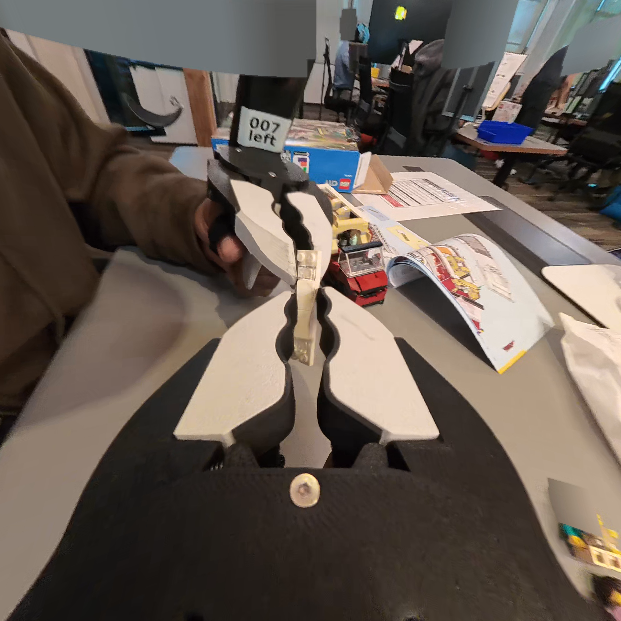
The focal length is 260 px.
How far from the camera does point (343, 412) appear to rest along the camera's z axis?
0.07m

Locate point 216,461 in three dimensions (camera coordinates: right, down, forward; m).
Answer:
(-0.022, 0.035, 0.061)

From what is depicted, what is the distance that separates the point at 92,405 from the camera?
0.20 meters

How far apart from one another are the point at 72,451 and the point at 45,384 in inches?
2.64

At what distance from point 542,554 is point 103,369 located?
0.905ft

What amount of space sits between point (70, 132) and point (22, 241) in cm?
14.9

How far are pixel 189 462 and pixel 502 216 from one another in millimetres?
641

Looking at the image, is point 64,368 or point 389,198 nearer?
point 64,368

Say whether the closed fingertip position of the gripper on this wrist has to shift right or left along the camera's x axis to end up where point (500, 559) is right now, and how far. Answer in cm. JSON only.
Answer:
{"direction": "right", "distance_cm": 3.1}

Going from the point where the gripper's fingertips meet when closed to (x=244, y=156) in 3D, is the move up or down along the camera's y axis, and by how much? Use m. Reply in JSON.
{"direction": "up", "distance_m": 0.114}

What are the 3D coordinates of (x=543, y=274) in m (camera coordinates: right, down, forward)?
(0.330, -0.051, 0.369)

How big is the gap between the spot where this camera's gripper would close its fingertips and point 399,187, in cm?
53.6

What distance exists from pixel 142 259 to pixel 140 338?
5.00 inches

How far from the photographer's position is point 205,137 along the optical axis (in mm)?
2531

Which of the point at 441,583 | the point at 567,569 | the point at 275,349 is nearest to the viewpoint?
the point at 441,583

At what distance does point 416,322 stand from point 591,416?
16.1 cm

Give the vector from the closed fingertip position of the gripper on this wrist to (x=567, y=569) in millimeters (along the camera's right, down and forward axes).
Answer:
(153, 161, 9)

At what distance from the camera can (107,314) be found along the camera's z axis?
10.22 inches

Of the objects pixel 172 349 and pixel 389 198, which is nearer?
pixel 172 349

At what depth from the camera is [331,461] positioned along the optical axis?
18.4cm

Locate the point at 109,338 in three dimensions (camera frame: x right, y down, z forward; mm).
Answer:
(-186, 26, 241)

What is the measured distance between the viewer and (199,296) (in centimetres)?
28.8

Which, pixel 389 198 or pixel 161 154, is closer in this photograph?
pixel 389 198

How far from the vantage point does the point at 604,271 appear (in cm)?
38.9

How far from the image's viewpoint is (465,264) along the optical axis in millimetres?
296

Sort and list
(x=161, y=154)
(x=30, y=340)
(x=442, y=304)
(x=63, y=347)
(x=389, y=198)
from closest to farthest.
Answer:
(x=30, y=340), (x=63, y=347), (x=442, y=304), (x=389, y=198), (x=161, y=154)

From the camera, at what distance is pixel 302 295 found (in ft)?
0.47
